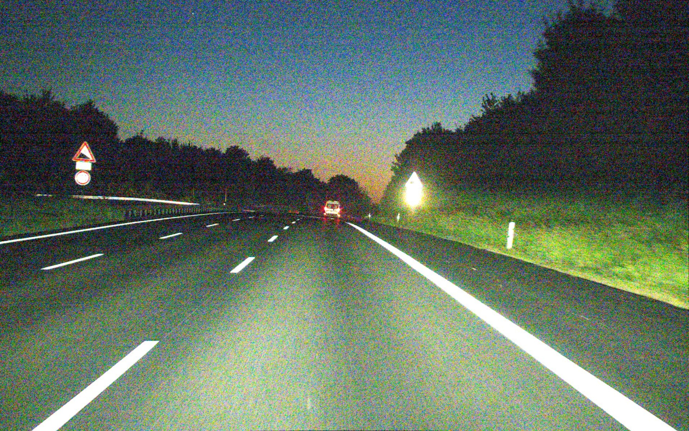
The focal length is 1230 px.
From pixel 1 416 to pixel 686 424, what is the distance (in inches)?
182

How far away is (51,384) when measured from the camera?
9723mm

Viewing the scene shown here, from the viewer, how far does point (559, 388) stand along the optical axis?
32.6 feet

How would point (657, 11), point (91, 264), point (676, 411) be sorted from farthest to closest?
1. point (657, 11)
2. point (91, 264)
3. point (676, 411)

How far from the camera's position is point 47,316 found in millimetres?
15103

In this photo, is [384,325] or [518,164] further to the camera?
[518,164]

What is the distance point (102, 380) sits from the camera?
9852 millimetres

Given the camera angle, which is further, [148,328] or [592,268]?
[592,268]

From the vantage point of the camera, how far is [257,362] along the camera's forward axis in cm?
1114

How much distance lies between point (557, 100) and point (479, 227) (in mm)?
12988

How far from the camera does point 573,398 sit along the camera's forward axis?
9396 mm

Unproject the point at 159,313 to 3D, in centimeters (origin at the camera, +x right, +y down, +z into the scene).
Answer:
(-232, 129, 1558)

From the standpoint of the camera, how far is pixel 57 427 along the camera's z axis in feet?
26.4

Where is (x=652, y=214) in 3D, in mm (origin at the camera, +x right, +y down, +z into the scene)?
(8446, 103, 33435)

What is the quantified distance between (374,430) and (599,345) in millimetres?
5325

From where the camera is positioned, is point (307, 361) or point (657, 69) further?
point (657, 69)

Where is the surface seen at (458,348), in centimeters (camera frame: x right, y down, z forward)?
(118, 138, 1241)

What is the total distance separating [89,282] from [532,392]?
493 inches

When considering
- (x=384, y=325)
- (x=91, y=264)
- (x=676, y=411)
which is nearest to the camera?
(x=676, y=411)

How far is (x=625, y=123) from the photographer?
36.8 metres

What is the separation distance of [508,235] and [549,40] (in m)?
22.2

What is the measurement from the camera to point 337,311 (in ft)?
53.7

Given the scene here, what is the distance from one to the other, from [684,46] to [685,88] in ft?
4.17
